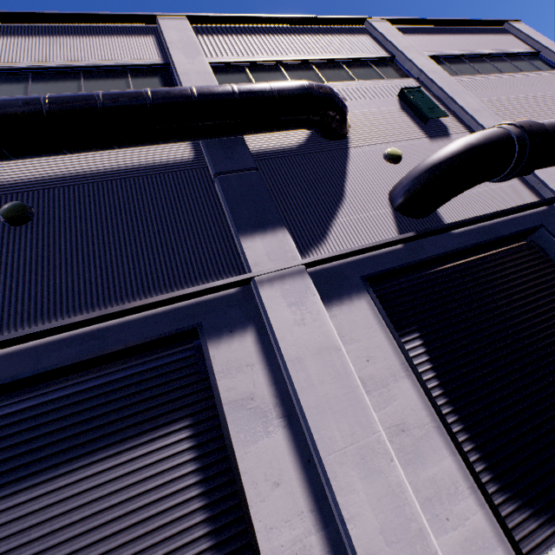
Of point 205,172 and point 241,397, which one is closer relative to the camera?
point 241,397

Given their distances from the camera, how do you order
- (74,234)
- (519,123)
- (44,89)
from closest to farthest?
1. (74,234)
2. (519,123)
3. (44,89)

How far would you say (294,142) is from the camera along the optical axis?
22.8 ft

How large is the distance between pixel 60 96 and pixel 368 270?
249 inches

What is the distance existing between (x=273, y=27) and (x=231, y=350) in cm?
1183

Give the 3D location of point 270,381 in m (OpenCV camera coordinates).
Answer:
(-0.11, 1.53, 4.07)

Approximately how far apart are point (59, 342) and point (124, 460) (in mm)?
1871

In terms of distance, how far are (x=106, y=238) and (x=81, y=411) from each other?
2768 millimetres

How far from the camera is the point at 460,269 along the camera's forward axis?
19.6 feet

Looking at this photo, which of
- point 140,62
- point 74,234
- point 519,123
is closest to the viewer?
point 74,234

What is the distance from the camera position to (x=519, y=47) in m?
12.4

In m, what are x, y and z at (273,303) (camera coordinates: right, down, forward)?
(-0.06, 0.41, 4.47)

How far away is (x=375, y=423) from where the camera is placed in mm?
3781

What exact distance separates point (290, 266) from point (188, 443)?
3023mm

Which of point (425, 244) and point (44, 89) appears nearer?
point (425, 244)

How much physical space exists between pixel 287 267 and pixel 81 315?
3.28 meters

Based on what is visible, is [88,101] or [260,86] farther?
[260,86]

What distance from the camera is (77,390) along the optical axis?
3963 millimetres

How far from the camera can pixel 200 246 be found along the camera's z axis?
507 cm

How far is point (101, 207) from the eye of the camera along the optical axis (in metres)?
5.22

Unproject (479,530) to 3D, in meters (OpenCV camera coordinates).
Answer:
(2.56, 3.20, 3.52)

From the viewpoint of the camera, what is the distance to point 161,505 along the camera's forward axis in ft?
11.4

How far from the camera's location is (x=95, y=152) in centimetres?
554
